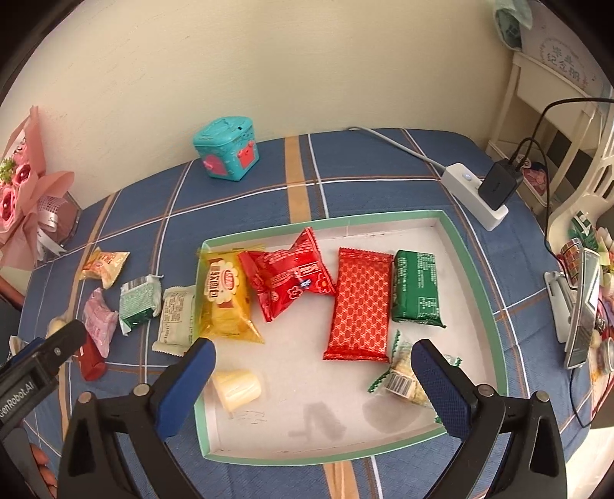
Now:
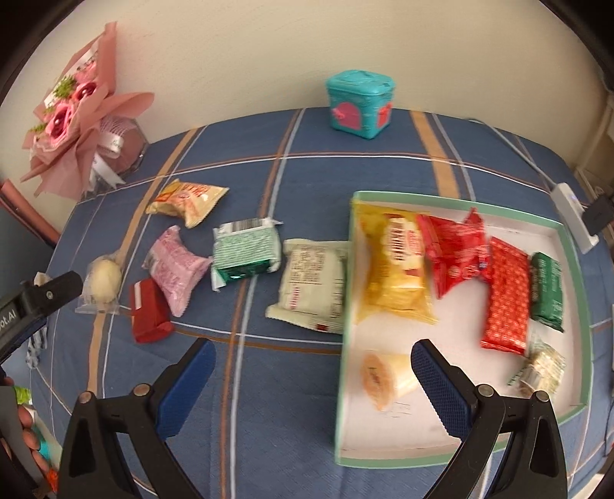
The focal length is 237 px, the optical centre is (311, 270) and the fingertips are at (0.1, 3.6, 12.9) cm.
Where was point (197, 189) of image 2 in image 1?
[107, 257]
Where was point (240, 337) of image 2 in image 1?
[144, 368]
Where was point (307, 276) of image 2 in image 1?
[173, 317]
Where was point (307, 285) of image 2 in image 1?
[174, 324]
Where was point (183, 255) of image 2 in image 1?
[100, 312]
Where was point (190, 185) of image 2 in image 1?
[103, 254]
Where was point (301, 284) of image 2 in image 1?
[170, 323]
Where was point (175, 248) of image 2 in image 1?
[96, 307]
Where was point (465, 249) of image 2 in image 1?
[277, 275]
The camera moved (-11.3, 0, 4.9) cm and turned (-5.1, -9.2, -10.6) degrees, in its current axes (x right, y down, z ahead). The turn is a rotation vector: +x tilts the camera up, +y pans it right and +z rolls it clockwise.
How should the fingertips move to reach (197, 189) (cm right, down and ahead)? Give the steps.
In image 1: (107, 257)
Lens distortion: too large to triangulate
Depth by eye ≈ 24.1 cm
Right of the camera ≈ -13.3 cm
Down from the camera ≈ -9.4 cm
Offset = (right, down, depth) - fingertips = (-13.3, -9.4, 24.1) - (0.1, 3.6, 12.9) = (-13.4, -13.0, 11.2) cm
Would the fingertips close on that exact spot? no
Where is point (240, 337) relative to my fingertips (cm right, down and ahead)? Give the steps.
In image 1: (144, 368)
Lens distortion: too large to triangulate
Depth by eye ≈ 19.8 cm
Right of the camera ≈ -6.3 cm
Down from the camera ≈ 6.0 cm
Offset = (right, down, depth) - fingertips = (-6.3, 6.0, 19.8) - (0.1, 3.6, 12.9) = (-6.4, 2.4, 6.9) cm
Would the fingertips close on that exact spot? no
